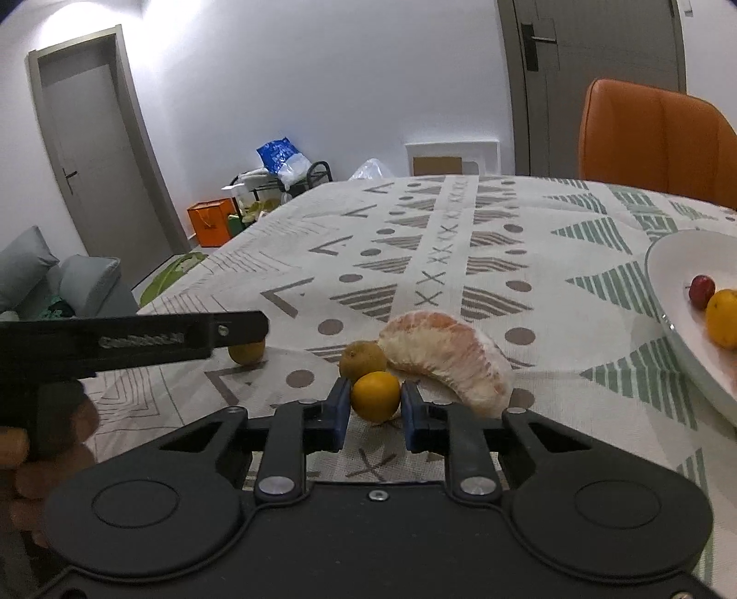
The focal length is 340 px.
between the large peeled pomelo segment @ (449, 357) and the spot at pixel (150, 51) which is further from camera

the spot at pixel (150, 51)

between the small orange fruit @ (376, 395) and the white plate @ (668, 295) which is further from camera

the white plate

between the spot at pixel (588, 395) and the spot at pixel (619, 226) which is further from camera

the spot at pixel (619, 226)

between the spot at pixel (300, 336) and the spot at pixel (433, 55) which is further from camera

the spot at pixel (433, 55)

